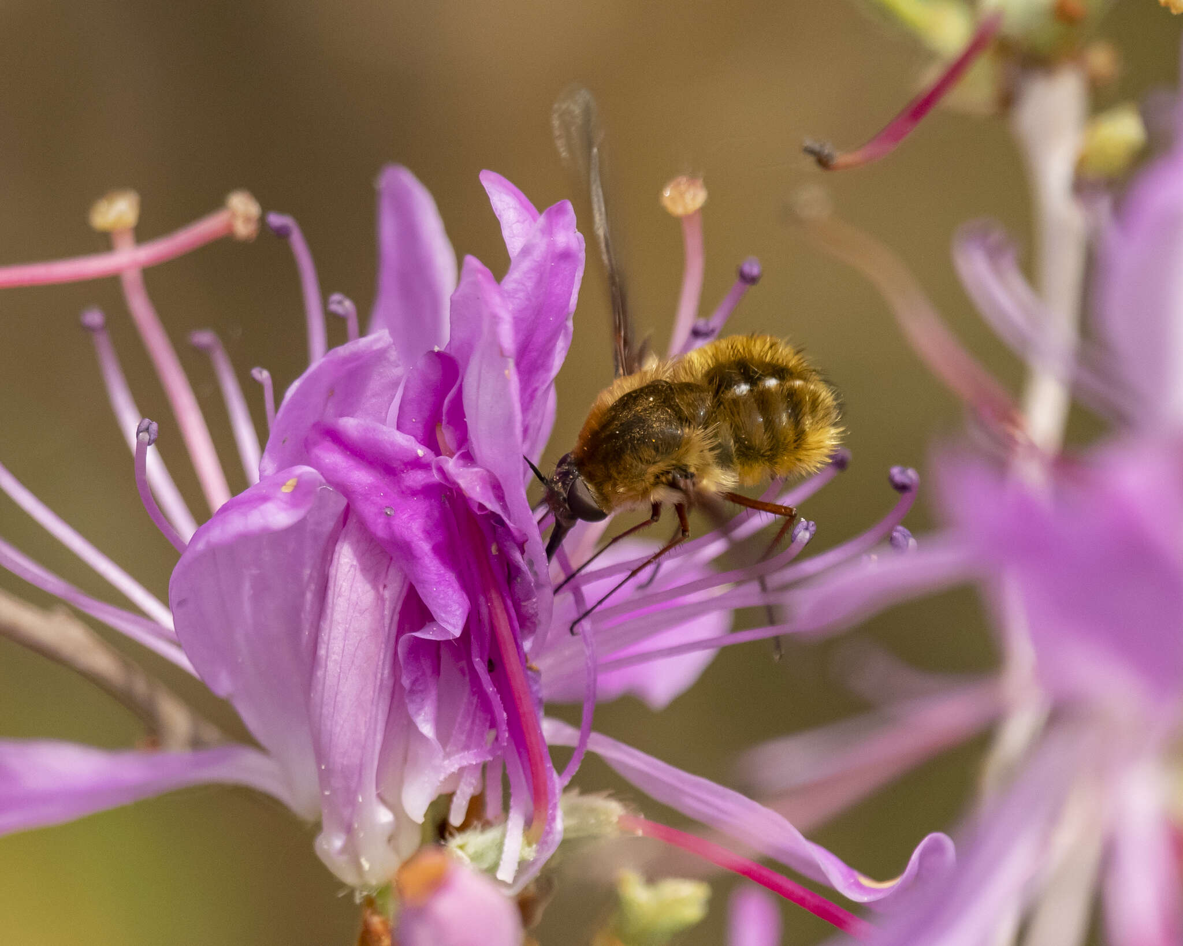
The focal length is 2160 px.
Query: Please tell me the depth of the surface at (x=1077, y=637) as seen from the camera. Answer in a sentence.
Result: From where the picture was taken, the surface at (x=1077, y=637) is about 2.2in away.
Query: Estimate the distance between the camera and the bee fly located at (x=678, y=405). Answer in a sentence.
Result: Seen from the camera, the bee fly located at (x=678, y=405) lies at a depth of 2.8in.
Query: How far is the purple flower petal located at (x=756, y=820) from where the picture was taken? Answer in a sentence.
Result: Along the camera's viewing axis, the purple flower petal located at (x=756, y=820) is 2.6in out.
Query: How far away does the surface at (x=1025, y=551) sit from the point where this was shot? Answer in a sentence.
Result: The surface at (x=1025, y=551) has a depth from the camera of 2.2in.
Query: Measure the straight-line distance from the surface at (x=456, y=685) to the bee fly located at (x=678, y=405). Answer in a sentence.
Result: The 3D distance between the surface at (x=456, y=685) and the bee fly located at (x=678, y=405) comes to 0.5in.
Query: How far does the surface at (x=499, y=456) lie from the point of view of this shot? Answer in a sentence.
Result: The surface at (x=499, y=456) appears at a camera distance of 2.4in.
